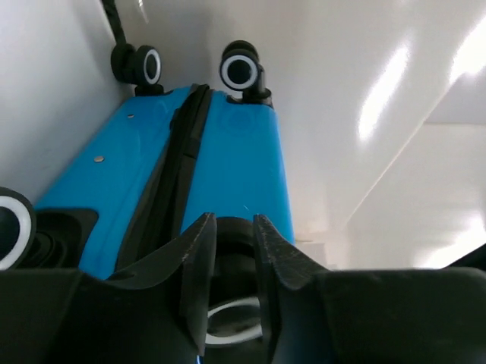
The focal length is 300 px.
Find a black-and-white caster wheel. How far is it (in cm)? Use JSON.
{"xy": [17, 218], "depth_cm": 17.3}
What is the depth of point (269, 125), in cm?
35.7
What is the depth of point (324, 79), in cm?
53.1
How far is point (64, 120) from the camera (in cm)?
29.7
